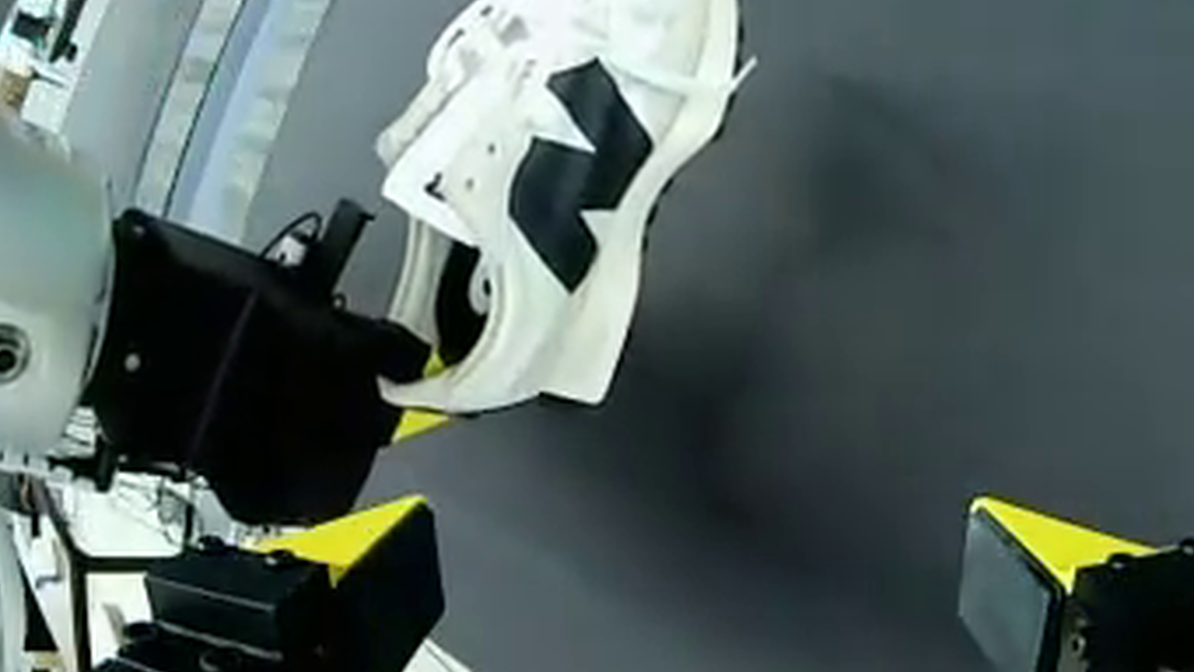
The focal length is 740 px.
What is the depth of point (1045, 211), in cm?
43.4
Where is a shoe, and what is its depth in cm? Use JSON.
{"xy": [575, 85], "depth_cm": 30.1}
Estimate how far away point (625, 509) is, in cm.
51.7
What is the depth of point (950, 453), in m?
0.427
